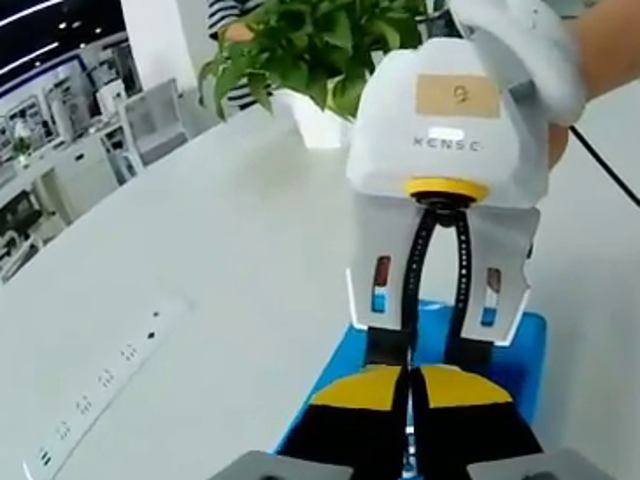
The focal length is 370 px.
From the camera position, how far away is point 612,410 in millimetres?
162

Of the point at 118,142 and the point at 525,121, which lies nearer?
the point at 525,121

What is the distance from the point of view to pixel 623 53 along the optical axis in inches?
5.27

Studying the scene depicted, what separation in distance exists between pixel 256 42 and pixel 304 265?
361 millimetres

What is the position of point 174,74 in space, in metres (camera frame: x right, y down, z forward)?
(-1.351, -1.372, 2.853)

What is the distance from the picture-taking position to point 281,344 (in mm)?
312

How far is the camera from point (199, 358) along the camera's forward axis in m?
0.323

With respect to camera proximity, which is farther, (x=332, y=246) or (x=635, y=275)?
(x=332, y=246)

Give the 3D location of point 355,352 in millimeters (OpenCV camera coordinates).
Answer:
(20, 73, 230)

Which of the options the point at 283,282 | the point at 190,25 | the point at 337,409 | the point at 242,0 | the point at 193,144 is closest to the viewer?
the point at 337,409

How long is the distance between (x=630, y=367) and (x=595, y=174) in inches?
11.28

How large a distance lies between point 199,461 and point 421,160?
0.264 meters

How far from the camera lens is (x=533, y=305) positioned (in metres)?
0.256

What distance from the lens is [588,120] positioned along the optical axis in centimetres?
48.9

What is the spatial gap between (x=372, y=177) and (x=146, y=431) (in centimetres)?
29.3

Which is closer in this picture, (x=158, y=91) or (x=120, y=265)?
(x=120, y=265)

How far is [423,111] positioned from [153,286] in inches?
17.18

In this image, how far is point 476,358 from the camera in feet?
0.495

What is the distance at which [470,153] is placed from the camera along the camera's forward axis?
95 millimetres

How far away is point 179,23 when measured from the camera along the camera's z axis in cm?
251.0

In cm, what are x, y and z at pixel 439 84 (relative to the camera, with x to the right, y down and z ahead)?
(3.4, -4.6, 9.9)

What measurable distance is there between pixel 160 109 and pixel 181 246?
6.899 feet

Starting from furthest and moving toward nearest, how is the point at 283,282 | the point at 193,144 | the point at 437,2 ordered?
the point at 437,2
the point at 193,144
the point at 283,282
